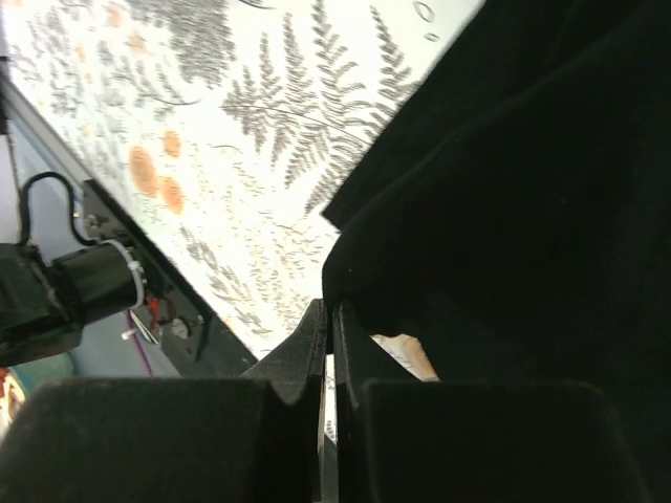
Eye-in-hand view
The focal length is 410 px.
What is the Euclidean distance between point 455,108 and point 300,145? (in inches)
They're about 3.2 inches apart.
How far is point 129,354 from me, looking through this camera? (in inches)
The depth is 18.9 inches.
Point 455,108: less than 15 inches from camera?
yes
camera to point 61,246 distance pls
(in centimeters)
The depth is 52.2 centimeters.
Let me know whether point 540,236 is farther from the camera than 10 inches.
no
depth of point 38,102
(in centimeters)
Estimated at 41.2 centimeters.
